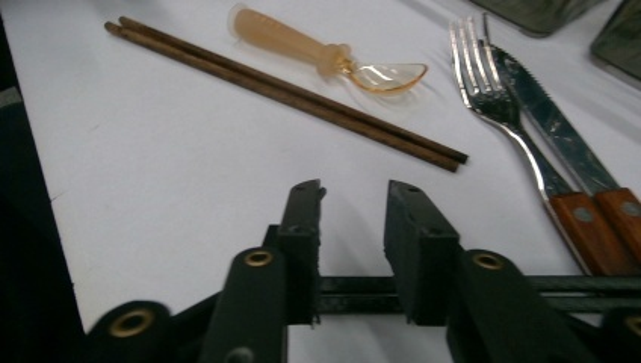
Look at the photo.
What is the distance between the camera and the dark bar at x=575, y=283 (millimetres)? 95 millimetres.
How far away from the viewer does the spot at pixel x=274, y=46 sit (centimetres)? 19.6 centimetres.
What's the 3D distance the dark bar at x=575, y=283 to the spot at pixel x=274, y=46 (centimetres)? 18.1 centimetres.
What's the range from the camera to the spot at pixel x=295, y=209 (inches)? 3.3 inches.
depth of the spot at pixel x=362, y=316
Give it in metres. 0.119 metres.
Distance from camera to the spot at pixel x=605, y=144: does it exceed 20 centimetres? No.
